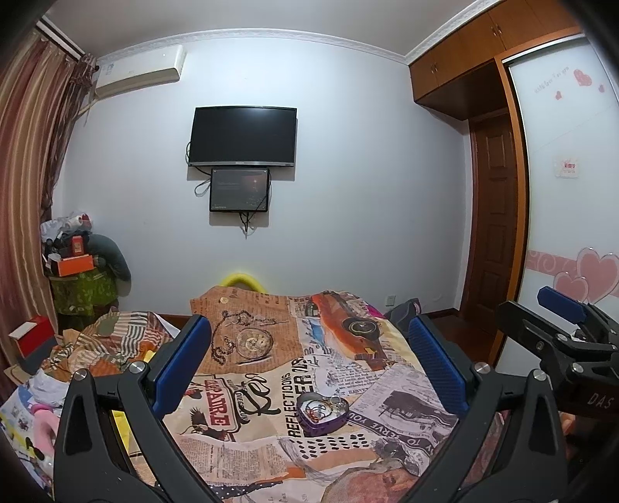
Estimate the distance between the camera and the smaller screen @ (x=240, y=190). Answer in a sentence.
In camera coordinates, the smaller screen @ (x=240, y=190) has a depth of 146.8 centimetres.
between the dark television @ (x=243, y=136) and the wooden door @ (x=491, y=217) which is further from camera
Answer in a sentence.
Comparing the wooden door @ (x=491, y=217) and the dark television @ (x=243, y=136), the more distant object is the wooden door.
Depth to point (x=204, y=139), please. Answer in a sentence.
The camera is separated from point (x=204, y=139) by 136.2 centimetres.
